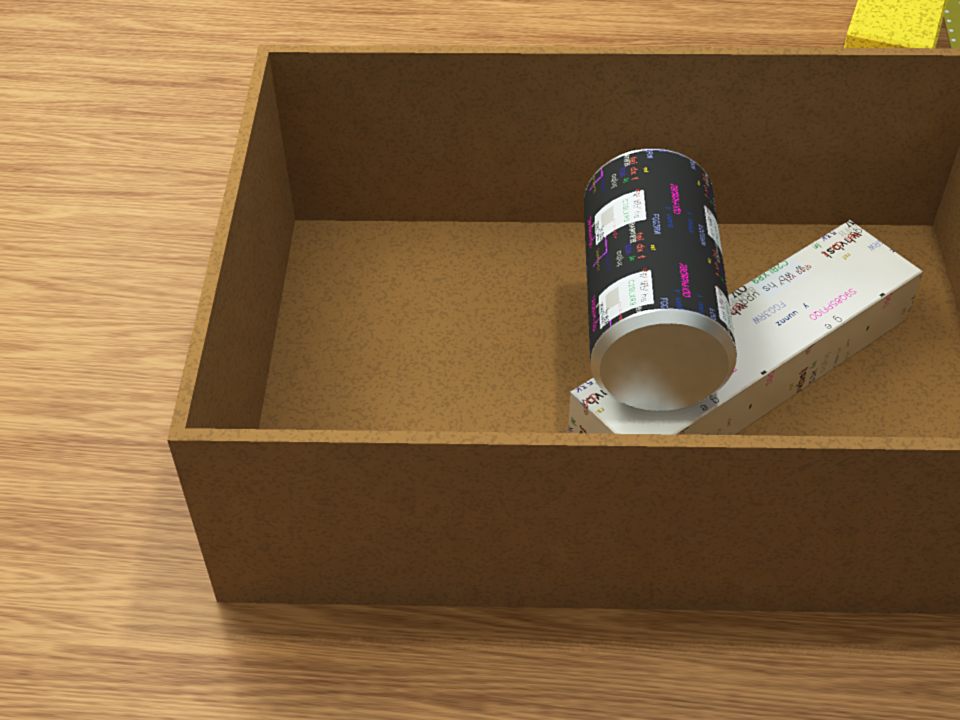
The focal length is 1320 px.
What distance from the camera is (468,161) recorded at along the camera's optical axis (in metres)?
0.73

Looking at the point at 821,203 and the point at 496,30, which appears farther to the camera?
the point at 496,30

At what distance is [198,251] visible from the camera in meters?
0.76

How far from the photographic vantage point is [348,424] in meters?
0.67

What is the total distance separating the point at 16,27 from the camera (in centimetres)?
90.7

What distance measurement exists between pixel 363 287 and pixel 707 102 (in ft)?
0.69

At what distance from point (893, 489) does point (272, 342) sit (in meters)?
0.33

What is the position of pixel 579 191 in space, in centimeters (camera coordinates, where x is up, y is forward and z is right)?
(9.5, 74.7, 5.6)

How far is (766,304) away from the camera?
2.195 feet

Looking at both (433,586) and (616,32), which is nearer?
(433,586)

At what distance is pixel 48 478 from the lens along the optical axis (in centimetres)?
65.1

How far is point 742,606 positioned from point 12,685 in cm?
32.4

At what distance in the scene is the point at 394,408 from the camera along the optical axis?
674 millimetres

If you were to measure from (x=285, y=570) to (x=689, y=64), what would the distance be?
32.7 centimetres

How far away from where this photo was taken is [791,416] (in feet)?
2.19

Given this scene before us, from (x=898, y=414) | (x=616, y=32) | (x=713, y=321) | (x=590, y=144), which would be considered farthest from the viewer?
(x=616, y=32)

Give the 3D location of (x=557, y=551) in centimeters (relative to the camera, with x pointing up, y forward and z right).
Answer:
(-8.2, 56.5, 3.3)
